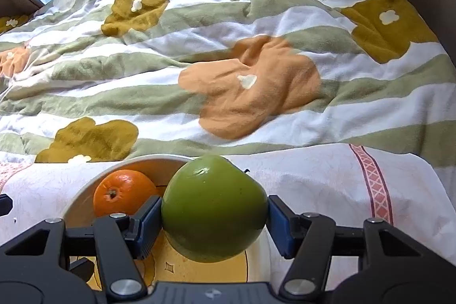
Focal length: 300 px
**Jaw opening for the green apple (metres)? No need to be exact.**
0.05 m.

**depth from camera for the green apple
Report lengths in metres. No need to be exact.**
0.12 m.

